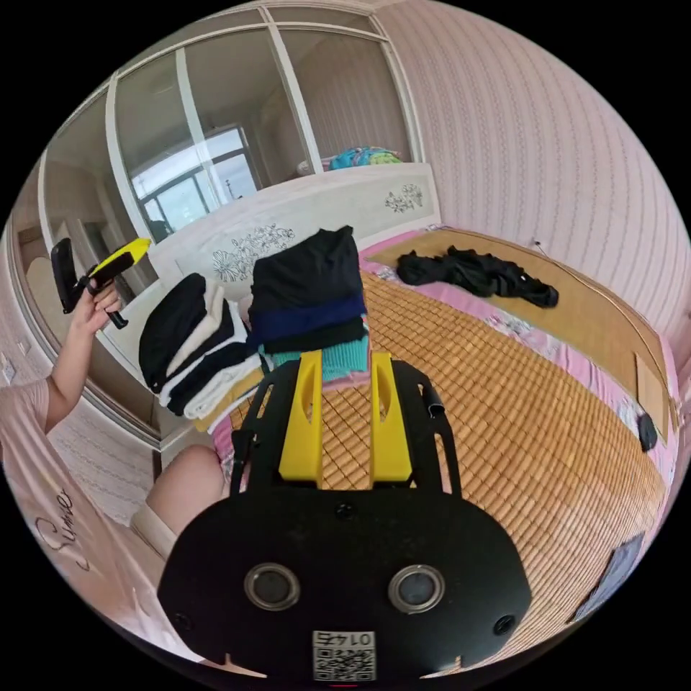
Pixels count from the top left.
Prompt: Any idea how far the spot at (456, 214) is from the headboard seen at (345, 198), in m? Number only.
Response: 0.872

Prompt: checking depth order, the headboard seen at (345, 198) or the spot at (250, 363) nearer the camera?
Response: spot at (250, 363)

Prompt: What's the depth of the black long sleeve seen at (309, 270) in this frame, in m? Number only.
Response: 0.436

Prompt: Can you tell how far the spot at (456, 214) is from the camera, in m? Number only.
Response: 1.132

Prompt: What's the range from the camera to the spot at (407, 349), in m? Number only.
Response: 0.553

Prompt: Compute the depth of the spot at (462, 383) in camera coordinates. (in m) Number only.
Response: 0.443

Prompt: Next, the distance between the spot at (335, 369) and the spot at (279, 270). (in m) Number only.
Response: 0.277

